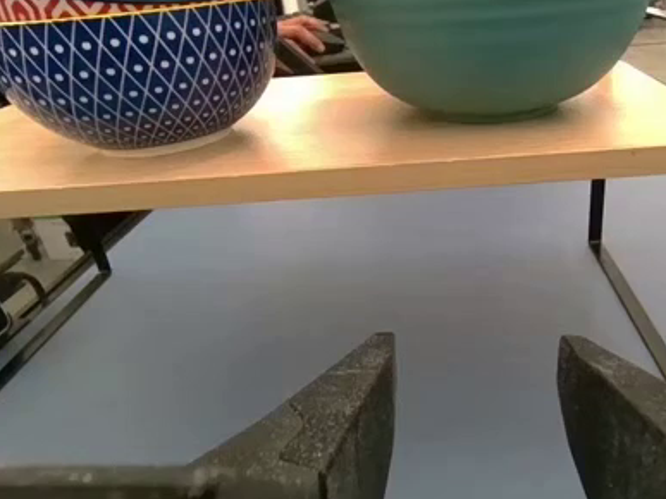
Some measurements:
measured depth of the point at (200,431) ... 33.5 cm
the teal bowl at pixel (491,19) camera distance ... 21.0 cm
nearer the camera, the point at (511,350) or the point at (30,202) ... the point at (30,202)
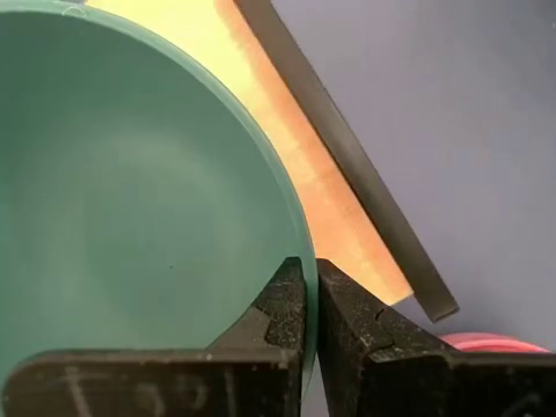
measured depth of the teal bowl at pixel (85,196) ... 13.4 cm
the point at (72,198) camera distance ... 13.4 cm
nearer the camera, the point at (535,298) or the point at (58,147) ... the point at (58,147)
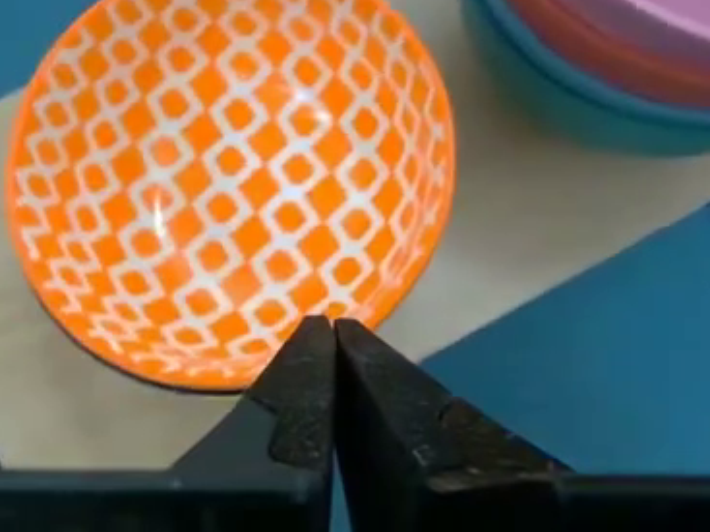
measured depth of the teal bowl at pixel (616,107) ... 18.7 cm
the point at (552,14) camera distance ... 17.0 cm
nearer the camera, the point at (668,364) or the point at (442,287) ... the point at (442,287)
